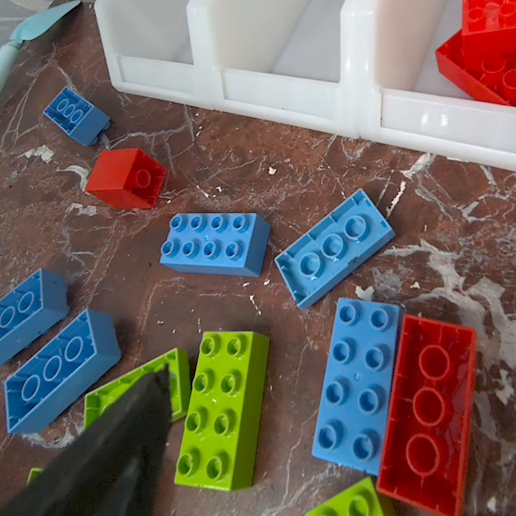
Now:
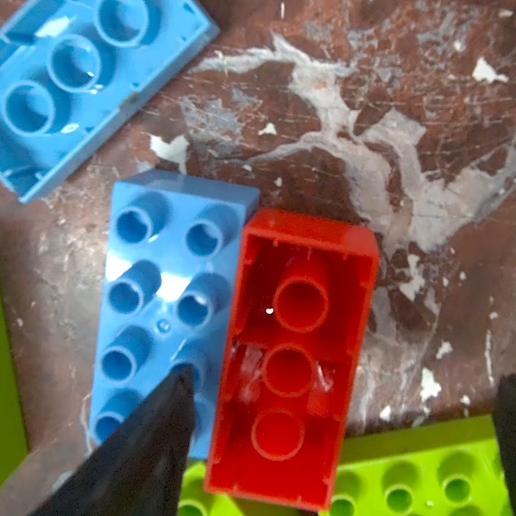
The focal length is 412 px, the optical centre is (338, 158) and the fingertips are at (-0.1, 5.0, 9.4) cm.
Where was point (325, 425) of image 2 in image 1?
[451, 451]
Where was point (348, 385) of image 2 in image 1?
[463, 426]
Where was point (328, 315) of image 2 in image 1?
[450, 371]
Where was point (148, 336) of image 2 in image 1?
[348, 383]
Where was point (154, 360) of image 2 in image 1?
[351, 396]
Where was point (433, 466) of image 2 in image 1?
out of view
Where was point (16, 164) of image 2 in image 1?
[297, 291]
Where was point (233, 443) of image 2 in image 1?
[395, 455]
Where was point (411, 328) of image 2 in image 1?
[506, 427]
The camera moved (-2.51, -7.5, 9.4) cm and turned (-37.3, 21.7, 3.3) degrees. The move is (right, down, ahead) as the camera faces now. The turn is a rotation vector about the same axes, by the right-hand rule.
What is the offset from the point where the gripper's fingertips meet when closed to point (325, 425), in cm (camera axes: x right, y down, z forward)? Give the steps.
Match in image 1: (451, 451)
Lens distortion: small
With the camera's turn undone = (451, 451) rotated by (37.3, -21.7, -3.3) degrees = (287, 138)
Shift in y = 138 - 425 = -287 px
Pixels from centre = 138 - 158 = -20 px
Depth = (focal length · move down - pixels from centre · move ahead) / shift = (412 · (-7.5) - (-20) · 9.4) / (-287) = (-3090 - (-188)) / (-287) = -2902 / (-287) = 10.1 cm
Right of the camera ≈ -0.3 cm
Down from the camera ≈ 6.1 cm
From the fingertips = (right, down, depth) - fingertips = (-0.3, 6.1, 10.1) - (-0.1, 5.0, 9.4) = (-0.2, 1.1, 0.7) cm
Between the fingers? maybe
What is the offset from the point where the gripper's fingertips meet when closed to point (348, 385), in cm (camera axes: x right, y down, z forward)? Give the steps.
Match in image 1: (463, 426)
Lens distortion: small
With the camera's turn undone = (463, 426) rotated by (37.3, -21.7, -3.3) degrees = (297, 120)
Shift in y = 120 - 385 = -265 px
Pixels from centre = 120 - 158 = -38 px
Depth = (focal length · move down - pixels from centre · move ahead) / shift = (412 · (-7.5) - (-38) · 9.4) / (-265) = (-3090 - (-357.2)) / (-265) = -2732.8 / (-265) = 10.3 cm
Right of the camera ≈ 0.3 cm
Down from the camera ≈ 5.3 cm
From the fingertips = (right, down, depth) - fingertips = (0.3, 5.3, 10.3) - (-0.1, 5.0, 9.4) = (0.4, 0.3, 0.9) cm
Between the fingers? maybe
